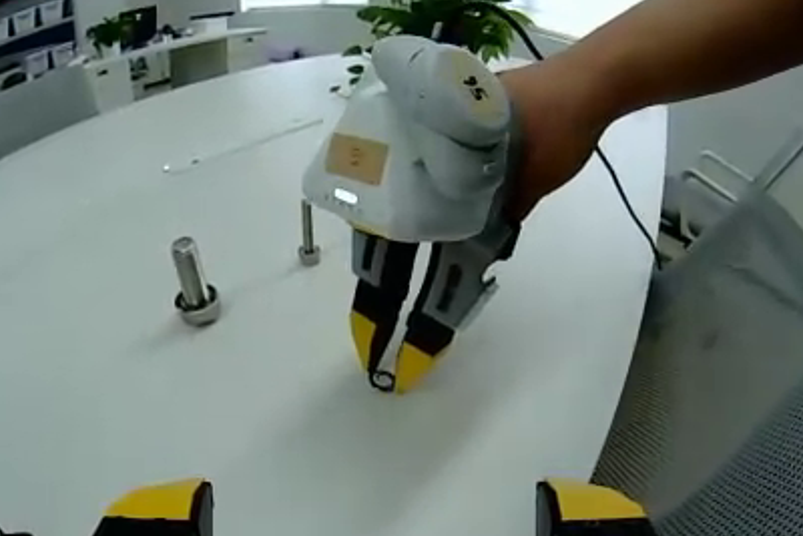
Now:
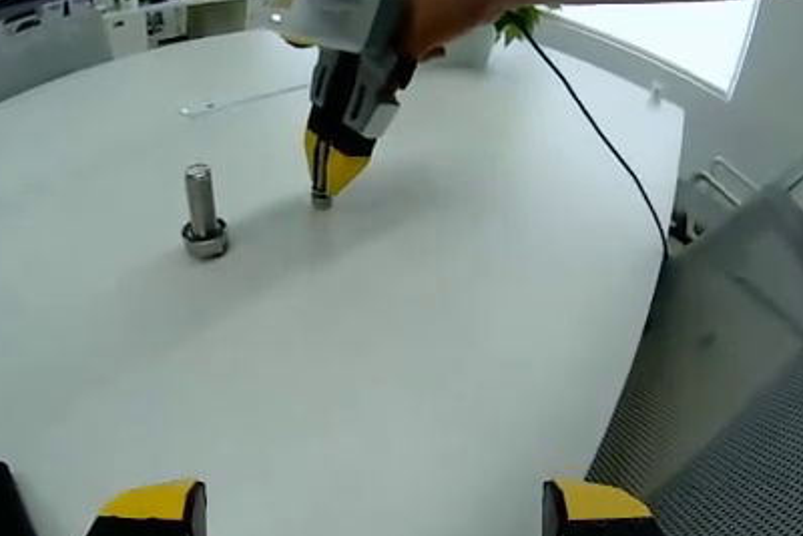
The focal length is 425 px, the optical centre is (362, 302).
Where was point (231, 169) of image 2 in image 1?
[218, 229]
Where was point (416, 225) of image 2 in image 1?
hidden
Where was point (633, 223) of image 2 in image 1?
[617, 239]
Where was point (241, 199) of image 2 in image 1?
[229, 262]
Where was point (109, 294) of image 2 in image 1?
[112, 364]
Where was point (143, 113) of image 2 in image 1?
[131, 172]
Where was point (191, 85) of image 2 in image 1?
[176, 139]
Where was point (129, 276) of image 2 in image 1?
[129, 345]
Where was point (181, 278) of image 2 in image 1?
[177, 346]
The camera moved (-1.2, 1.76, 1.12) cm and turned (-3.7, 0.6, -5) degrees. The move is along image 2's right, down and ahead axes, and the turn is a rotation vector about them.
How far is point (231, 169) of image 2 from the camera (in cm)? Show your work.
In image 1: (218, 229)
Lens distortion: too large to triangulate
Depth: about 39.4 cm
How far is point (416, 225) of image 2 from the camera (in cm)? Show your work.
In image 1: hidden, so can't triangulate
Depth: about 34.9 cm
